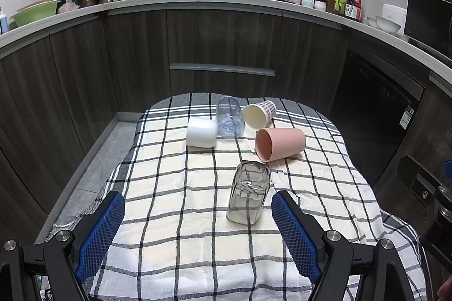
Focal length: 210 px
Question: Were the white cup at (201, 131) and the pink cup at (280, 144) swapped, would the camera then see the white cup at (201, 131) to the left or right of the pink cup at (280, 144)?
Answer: right

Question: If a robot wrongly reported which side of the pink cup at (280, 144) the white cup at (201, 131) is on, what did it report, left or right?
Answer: right

